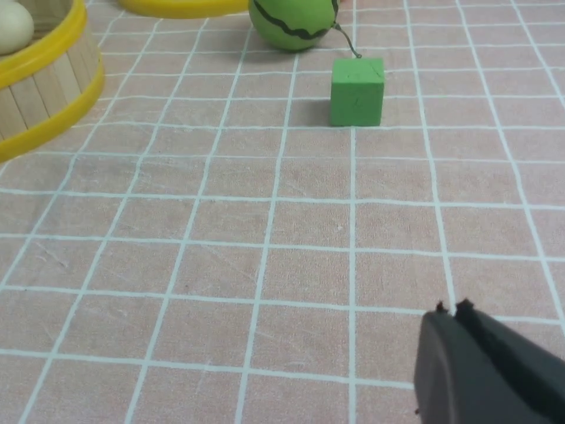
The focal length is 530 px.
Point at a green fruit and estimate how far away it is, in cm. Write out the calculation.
Pixel: (292, 22)
Edges: (253, 25), (333, 25)
Apparent size = 333 - 253 = 80 px
Actual size ≈ 6.7 cm
Distance = focal length · actual size / apparent size = 530 · 6.7 / 80 = 44.4 cm
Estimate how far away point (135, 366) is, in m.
0.258
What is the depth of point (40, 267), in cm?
31.2
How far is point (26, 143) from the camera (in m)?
0.399
